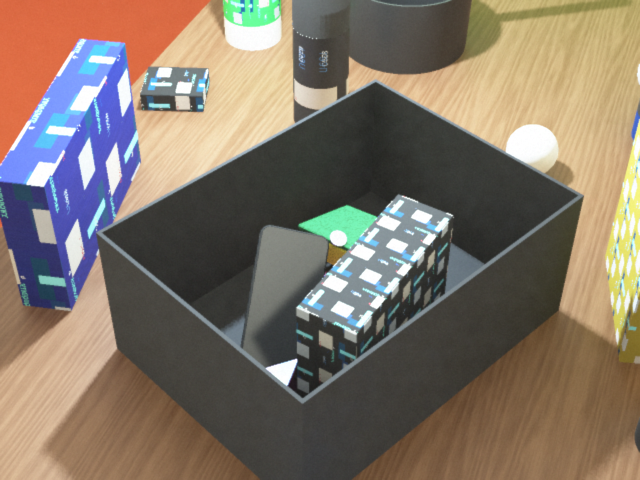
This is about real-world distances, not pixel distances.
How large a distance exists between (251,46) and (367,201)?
0.401 m

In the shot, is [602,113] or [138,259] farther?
[602,113]

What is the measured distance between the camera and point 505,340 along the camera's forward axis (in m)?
1.138

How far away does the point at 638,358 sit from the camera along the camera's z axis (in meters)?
1.142

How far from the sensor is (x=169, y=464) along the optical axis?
1.046 metres

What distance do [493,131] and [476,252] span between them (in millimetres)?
268

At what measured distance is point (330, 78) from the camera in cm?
140.3

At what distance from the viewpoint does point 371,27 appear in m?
1.535

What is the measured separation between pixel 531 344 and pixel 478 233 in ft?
0.497

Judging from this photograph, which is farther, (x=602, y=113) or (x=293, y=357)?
(x=602, y=113)

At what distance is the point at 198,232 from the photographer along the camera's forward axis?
3.790 feet

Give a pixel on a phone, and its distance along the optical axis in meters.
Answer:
(281, 291), 1.105 meters

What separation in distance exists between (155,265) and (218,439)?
200 millimetres

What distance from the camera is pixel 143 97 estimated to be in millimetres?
1484

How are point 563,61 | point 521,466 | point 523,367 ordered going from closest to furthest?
point 521,466 < point 523,367 < point 563,61

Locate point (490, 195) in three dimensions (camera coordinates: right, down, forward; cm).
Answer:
(19.3, -5.0, 119.5)

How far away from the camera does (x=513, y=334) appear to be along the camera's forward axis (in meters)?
1.146

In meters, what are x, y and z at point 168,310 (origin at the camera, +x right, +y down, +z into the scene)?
(-0.144, 0.067, 1.005)
